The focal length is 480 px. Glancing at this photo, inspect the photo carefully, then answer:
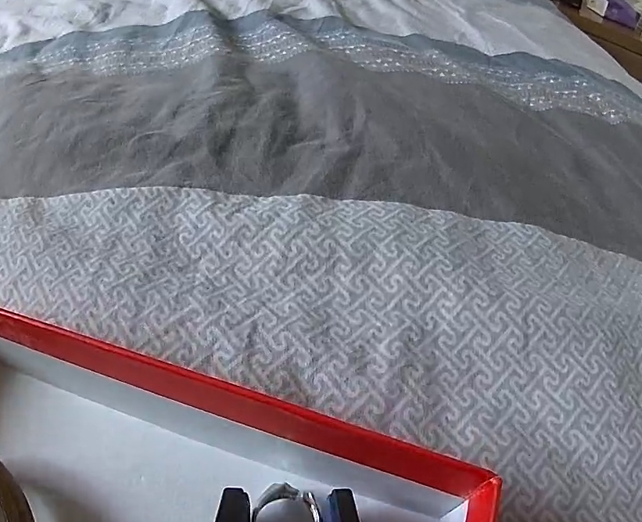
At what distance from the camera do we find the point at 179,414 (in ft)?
0.377

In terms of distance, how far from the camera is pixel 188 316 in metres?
0.150

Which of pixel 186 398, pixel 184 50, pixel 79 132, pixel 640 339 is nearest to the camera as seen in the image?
pixel 186 398

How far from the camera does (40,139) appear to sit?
228 millimetres

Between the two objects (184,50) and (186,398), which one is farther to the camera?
(184,50)

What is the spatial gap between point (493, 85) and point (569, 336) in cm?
21.8

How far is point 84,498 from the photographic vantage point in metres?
0.110

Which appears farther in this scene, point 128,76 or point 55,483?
point 128,76

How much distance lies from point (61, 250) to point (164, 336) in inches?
2.48

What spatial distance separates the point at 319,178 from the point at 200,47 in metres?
0.185

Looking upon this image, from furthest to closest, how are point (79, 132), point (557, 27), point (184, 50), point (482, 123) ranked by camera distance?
point (557, 27), point (184, 50), point (482, 123), point (79, 132)

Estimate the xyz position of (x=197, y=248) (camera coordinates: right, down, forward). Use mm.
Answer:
(-44, -5, 169)

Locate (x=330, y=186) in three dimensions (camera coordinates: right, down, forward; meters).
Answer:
(0.004, -0.030, 0.195)

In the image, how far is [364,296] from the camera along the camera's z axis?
158mm

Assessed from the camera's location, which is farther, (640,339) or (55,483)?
(640,339)

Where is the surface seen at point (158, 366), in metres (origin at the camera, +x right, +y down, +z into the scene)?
(-0.036, 0.023, 0.101)

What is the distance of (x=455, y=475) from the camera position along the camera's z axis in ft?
0.302

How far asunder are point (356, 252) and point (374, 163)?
0.059 meters

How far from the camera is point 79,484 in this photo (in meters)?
0.112

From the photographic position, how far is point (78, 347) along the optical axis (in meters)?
0.107

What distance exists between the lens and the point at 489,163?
224mm

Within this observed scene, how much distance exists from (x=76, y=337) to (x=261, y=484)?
0.202ft
